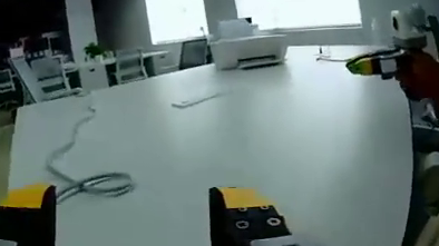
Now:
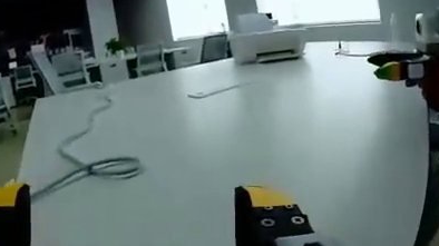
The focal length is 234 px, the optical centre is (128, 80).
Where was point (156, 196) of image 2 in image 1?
[150, 214]
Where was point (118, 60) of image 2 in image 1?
[97, 65]
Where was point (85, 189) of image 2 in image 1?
[78, 206]
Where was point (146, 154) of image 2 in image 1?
[136, 169]
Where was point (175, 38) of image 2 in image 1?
[154, 42]
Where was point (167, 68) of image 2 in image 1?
[147, 73]
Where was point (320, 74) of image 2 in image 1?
[302, 80]
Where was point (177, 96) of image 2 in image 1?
[161, 105]
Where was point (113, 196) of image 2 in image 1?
[107, 215]
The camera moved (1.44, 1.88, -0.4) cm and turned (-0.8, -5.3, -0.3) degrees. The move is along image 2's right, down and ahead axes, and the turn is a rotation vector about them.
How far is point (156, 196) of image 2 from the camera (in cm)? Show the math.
Same point in image 1: (150, 214)
Lens distortion: too large to triangulate
Depth ≈ 23.0 cm
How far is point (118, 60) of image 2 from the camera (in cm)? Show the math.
Same point in image 1: (97, 65)
Lens distortion: small
With the camera's turn undone = (97, 65) rotated by (0.8, 5.3, 0.3) degrees = (119, 62)
Shift in y = 62 - 60 = 2 px, too small to triangulate
Depth ≈ 330.6 cm
